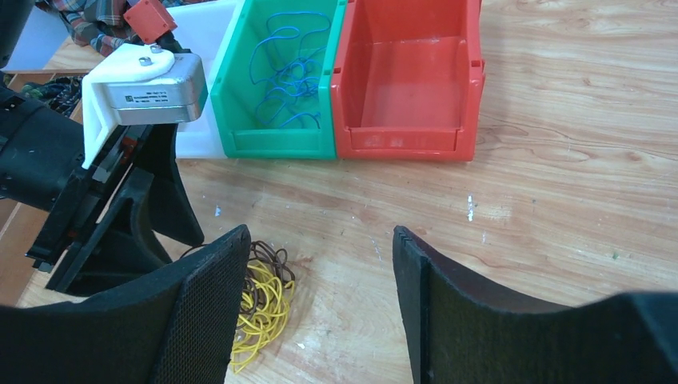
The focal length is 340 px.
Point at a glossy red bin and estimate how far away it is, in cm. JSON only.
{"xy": [408, 78], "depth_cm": 37.3}
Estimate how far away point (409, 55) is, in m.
0.384
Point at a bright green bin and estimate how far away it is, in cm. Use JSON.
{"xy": [253, 139], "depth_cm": 34.1}
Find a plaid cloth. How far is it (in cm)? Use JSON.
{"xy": [93, 19], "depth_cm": 53.9}
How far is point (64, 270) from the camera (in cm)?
19.9
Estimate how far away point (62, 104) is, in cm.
43.3
